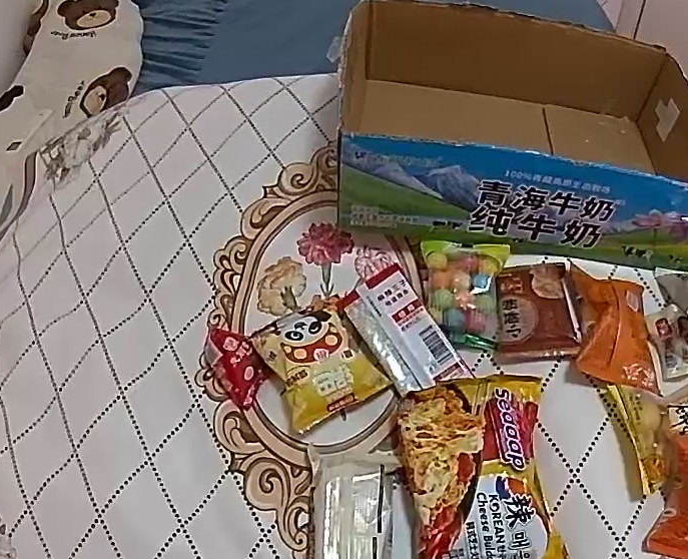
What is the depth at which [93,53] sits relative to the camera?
4.224 feet

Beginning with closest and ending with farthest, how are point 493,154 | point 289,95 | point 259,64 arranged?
point 493,154 → point 289,95 → point 259,64

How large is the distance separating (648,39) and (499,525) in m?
2.011

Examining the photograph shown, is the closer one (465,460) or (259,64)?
(465,460)

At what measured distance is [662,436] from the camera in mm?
429

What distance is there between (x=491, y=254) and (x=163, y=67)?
1.144 meters

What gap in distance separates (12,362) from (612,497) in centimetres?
52.8

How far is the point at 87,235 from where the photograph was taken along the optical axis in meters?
0.563

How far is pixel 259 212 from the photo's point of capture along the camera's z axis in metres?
0.543

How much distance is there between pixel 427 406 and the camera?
0.461 metres

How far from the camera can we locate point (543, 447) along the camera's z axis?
1.480 ft

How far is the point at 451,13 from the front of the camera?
0.576 meters

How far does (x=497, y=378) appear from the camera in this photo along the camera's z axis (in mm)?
464

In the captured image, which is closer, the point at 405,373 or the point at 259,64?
the point at 405,373

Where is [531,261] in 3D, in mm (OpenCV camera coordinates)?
(154, -18, 498)

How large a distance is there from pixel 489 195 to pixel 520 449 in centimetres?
19.1

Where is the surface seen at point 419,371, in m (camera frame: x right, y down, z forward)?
(0.055, 0.067, 0.450)
